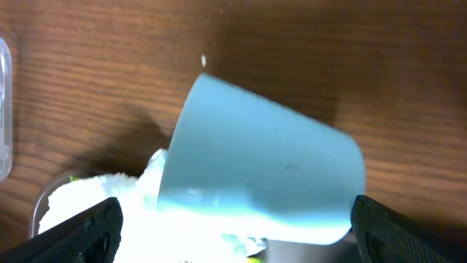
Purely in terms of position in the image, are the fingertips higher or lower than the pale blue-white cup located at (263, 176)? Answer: lower
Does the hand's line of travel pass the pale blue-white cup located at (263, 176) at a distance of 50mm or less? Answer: yep
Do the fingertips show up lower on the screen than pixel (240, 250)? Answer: nope
